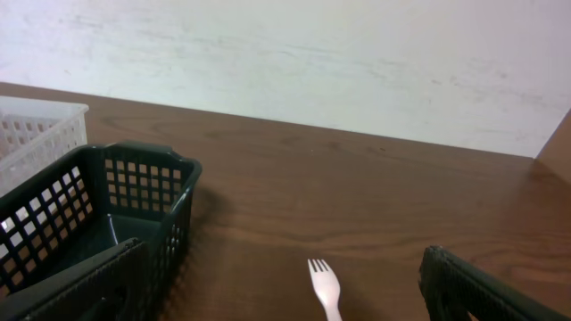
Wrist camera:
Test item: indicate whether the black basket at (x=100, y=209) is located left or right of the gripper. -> From what I can see, left.
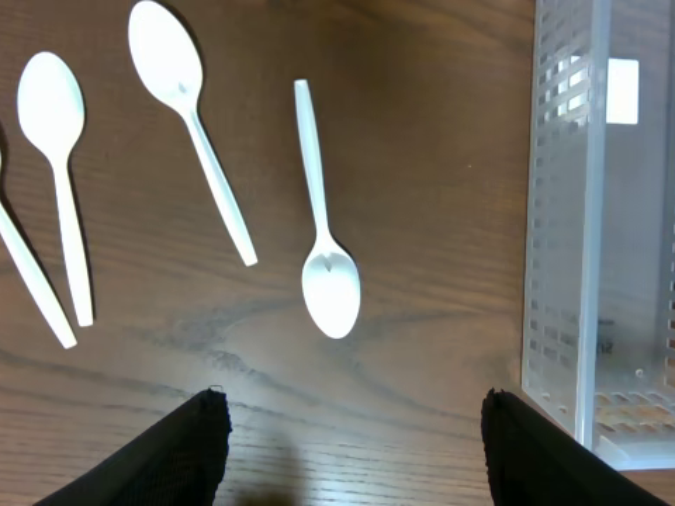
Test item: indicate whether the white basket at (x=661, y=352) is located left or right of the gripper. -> From what I can see, right.
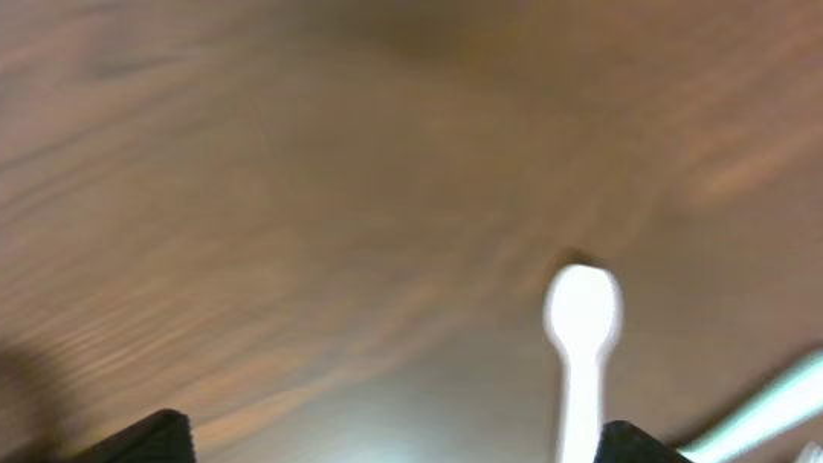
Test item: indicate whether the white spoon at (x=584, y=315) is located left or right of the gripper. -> From what I can see, right.
